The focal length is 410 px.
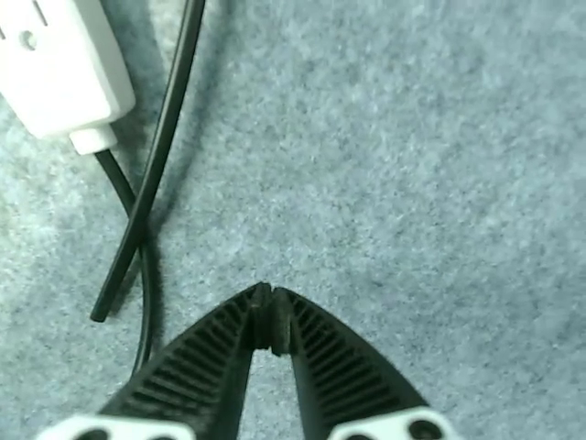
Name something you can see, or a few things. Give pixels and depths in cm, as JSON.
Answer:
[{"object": "white outlet socket", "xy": [55, 64], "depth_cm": 11.2}]

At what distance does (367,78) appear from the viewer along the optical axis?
0.441 ft

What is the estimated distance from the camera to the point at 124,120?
0.455 ft

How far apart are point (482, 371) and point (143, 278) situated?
13.5 centimetres

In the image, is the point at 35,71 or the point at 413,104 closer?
the point at 35,71

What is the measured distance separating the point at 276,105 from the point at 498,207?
0.278 feet

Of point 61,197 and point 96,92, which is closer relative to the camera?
point 96,92

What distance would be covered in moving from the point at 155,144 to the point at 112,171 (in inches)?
0.75

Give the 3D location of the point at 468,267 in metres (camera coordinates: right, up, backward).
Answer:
(0.060, -0.017, -0.152)

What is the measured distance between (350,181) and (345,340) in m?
0.061

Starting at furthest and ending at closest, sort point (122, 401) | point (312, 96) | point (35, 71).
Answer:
point (312, 96) → point (35, 71) → point (122, 401)

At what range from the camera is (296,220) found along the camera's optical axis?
147 mm

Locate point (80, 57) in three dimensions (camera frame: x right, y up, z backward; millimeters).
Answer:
(-61, 44, -113)

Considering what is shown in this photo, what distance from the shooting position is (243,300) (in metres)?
0.116

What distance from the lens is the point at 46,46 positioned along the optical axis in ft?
0.362

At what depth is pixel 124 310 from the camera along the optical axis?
0.159 metres

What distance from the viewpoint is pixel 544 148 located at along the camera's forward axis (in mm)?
140

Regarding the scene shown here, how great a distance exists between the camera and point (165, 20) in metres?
0.130
